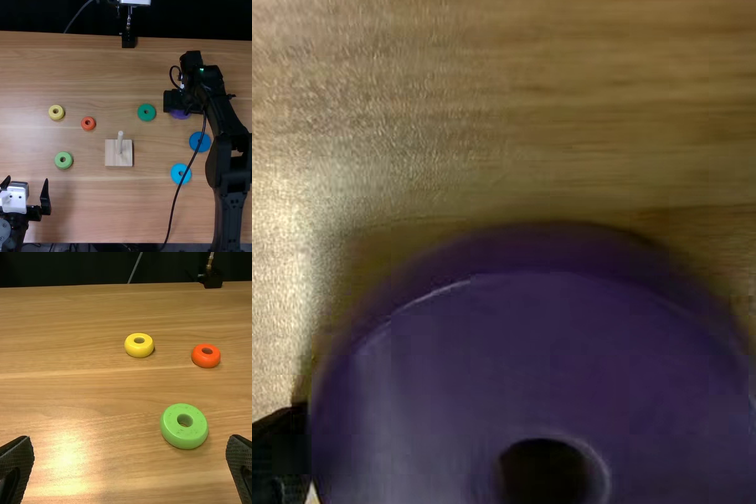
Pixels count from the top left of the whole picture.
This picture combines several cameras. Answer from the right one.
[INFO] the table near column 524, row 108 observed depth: 75 mm.
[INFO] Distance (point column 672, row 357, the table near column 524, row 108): 44 mm.
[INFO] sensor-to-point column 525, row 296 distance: 69 mm.
